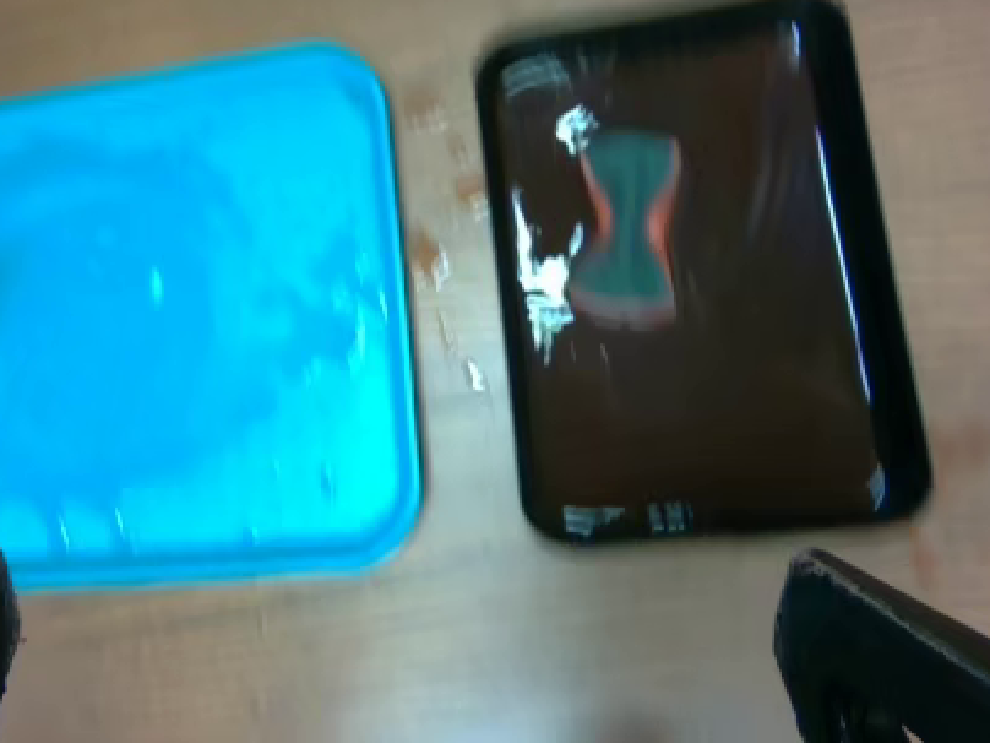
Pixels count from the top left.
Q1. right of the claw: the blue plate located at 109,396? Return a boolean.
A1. false

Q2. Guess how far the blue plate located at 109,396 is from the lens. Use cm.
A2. ~48.7 centimetres

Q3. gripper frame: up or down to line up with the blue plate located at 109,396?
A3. down

